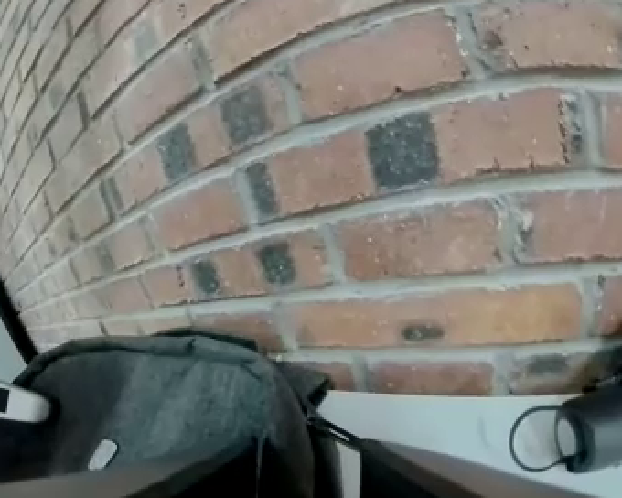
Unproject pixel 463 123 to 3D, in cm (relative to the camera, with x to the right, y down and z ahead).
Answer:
(9.0, -7.8, 15.3)

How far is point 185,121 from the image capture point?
0.723 feet

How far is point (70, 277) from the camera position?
0.389m

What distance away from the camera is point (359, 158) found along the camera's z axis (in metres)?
0.182

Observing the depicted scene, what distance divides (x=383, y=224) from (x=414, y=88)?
0.088 meters

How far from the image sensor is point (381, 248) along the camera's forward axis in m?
0.192

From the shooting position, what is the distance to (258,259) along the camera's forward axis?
0.761ft

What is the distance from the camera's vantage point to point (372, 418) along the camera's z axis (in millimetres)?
180

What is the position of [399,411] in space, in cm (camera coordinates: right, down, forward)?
(6.9, 12.1, 18.1)

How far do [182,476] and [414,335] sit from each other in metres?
0.189

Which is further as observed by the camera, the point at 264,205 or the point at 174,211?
the point at 174,211

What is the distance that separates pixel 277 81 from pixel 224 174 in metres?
0.082

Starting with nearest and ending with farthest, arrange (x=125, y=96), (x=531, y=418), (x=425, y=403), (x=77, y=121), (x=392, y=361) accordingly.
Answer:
(x=531, y=418) → (x=425, y=403) → (x=392, y=361) → (x=125, y=96) → (x=77, y=121)

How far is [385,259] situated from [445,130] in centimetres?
9.2

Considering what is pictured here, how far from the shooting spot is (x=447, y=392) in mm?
200

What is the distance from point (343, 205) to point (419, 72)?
0.098 metres

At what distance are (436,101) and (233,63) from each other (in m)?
0.144

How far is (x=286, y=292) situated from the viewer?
0.760 ft

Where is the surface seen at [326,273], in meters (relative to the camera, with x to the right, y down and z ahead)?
(0.012, 0.019, 0.213)

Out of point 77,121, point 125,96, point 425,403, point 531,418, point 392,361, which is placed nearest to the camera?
point 531,418

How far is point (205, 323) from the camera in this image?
0.282 meters

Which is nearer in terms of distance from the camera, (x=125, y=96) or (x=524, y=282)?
(x=524, y=282)
